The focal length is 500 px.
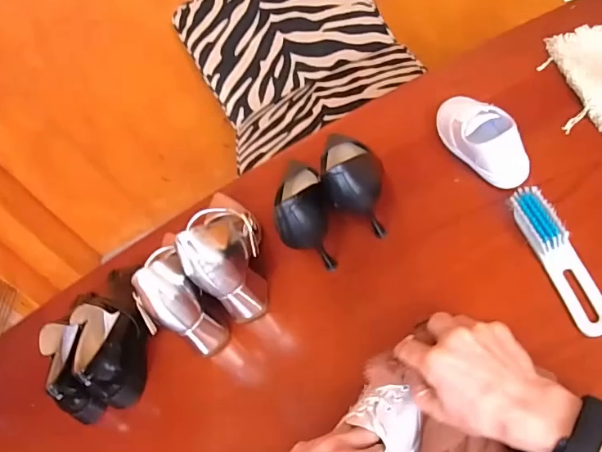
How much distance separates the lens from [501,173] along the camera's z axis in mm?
522

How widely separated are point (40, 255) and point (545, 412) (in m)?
2.104

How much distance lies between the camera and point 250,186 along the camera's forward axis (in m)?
0.756

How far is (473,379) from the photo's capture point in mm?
305

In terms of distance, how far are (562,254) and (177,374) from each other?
51.0 cm

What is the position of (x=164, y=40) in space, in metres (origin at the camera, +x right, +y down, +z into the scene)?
(-0.476, -0.670, 1.667)

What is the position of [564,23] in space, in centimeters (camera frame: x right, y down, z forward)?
(40.5, -31.7, 64.9)

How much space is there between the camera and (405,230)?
0.569 meters

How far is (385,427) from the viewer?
1.184 feet

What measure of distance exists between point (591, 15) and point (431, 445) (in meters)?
0.668

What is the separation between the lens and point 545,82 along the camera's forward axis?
0.602m

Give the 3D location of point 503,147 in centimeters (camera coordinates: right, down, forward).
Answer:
(22.1, -8.9, 51.3)

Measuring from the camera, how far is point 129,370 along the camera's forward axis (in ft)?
1.950

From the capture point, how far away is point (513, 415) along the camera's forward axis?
285mm

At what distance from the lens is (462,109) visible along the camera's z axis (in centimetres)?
58.4
